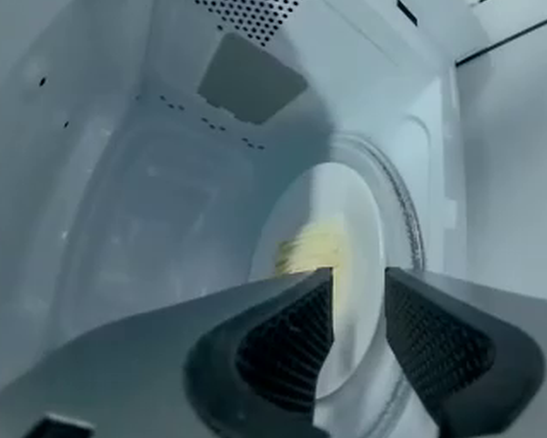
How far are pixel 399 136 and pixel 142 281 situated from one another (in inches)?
11.14

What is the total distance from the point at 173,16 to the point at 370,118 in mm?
160

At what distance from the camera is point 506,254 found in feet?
0.352

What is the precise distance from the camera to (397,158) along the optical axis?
5.61 inches

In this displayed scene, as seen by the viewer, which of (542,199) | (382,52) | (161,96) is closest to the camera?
(542,199)

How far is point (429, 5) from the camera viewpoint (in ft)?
0.337

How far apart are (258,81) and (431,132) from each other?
0.138 metres

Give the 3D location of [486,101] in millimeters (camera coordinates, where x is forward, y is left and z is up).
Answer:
(126, -145, 76)

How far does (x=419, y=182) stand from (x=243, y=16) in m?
0.146

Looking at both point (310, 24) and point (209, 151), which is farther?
point (209, 151)

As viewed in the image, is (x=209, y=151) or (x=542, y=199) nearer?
(x=542, y=199)

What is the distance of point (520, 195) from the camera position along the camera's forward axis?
103 mm

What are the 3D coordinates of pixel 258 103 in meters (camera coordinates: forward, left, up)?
(0.221, 0.017, 0.101)

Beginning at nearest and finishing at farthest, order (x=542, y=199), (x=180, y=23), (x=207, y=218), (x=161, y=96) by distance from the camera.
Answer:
(x=542, y=199) → (x=180, y=23) → (x=161, y=96) → (x=207, y=218)

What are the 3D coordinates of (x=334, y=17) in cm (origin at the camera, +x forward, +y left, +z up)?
(11.2, -2.7, 10.9)

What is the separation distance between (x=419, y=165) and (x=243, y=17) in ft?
0.460

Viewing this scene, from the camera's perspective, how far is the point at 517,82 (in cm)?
10.4

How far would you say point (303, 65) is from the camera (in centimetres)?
15.7

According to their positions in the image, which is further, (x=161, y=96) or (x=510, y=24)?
(x=161, y=96)

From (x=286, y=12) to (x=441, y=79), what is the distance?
10.4 centimetres

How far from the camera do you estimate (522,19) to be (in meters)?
0.095

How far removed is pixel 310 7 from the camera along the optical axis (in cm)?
11.1

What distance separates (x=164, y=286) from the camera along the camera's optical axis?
0.293m
